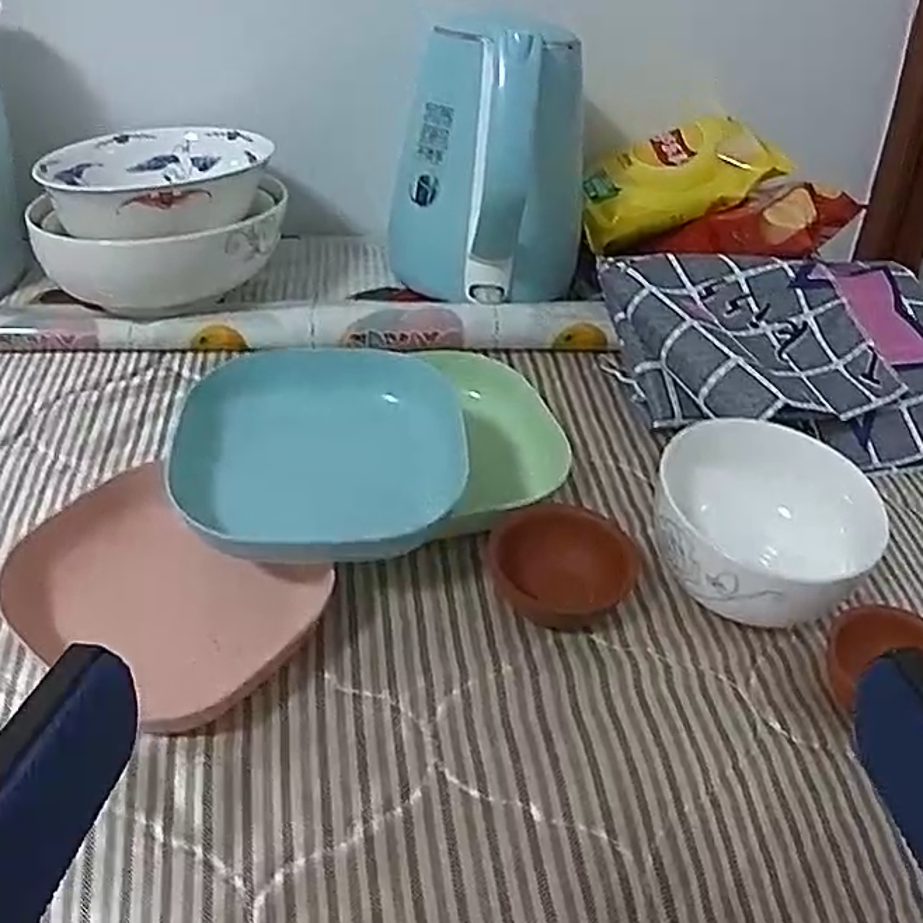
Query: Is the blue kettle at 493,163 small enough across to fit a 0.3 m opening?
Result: yes
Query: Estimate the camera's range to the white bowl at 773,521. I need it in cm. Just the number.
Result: 44.6
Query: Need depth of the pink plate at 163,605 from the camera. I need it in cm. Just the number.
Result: 37.4
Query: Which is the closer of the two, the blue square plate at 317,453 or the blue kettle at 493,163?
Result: blue square plate
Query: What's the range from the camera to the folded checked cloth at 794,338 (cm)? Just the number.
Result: 57.2
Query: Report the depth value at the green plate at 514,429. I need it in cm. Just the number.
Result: 51.0
